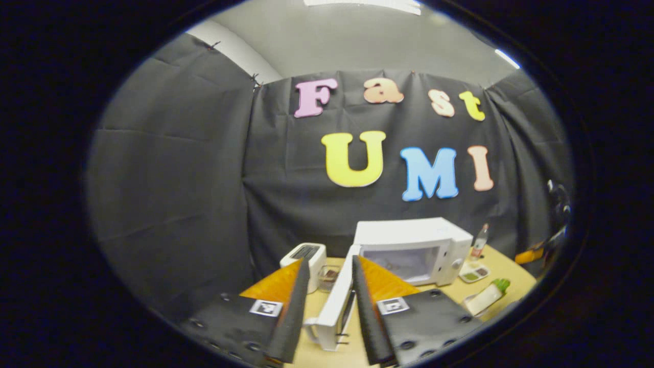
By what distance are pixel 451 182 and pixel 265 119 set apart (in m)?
1.28

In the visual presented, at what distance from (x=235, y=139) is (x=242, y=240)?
701mm

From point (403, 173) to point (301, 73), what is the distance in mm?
2697

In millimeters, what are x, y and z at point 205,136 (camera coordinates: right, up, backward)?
(-627, 296, -631)

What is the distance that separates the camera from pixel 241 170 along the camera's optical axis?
91.9 centimetres

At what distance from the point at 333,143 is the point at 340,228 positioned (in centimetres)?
53.2

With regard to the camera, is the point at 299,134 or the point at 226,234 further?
the point at 299,134

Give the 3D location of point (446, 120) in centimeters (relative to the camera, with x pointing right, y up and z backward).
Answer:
(77.3, 49.2, -76.2)

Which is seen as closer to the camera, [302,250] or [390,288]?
[390,288]

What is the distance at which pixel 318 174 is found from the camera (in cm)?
88.9

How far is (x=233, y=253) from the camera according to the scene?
75.1 cm

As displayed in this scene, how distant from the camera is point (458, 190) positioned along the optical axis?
763 mm

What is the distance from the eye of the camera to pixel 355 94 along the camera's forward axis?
0.89 m

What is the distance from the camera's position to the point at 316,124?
3.034 ft

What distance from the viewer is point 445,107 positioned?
75.9 centimetres

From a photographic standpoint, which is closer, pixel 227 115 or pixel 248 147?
pixel 227 115

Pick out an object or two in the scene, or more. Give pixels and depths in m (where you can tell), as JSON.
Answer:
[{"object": "small glass container", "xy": [328, 277]}, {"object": "white toaster", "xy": [307, 253], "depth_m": 0.600}, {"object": "microwave oven door", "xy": [334, 306]}]

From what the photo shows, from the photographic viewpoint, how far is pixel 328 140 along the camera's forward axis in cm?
89.7
